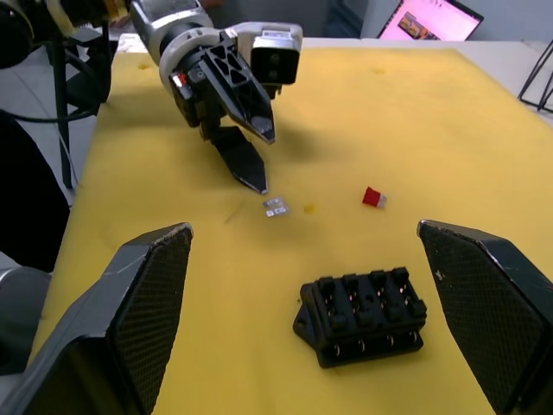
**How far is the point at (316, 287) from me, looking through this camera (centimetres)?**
Its depth is about 20.3 centimetres.

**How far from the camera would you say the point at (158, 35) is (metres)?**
Somewhere near 0.271 metres.

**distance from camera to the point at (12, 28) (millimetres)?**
It's about 269 millimetres away.

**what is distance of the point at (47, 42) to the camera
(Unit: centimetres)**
I'd estimate 29.8 centimetres.

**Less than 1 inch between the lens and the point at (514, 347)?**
No

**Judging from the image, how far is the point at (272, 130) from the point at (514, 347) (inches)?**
approx 7.5 inches

